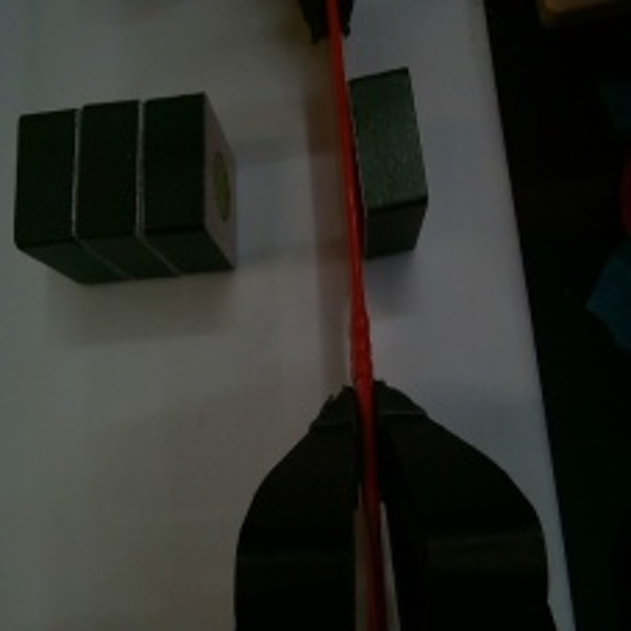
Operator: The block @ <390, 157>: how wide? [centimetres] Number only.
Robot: 2.0
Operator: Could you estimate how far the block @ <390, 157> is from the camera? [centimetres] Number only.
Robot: 14.5
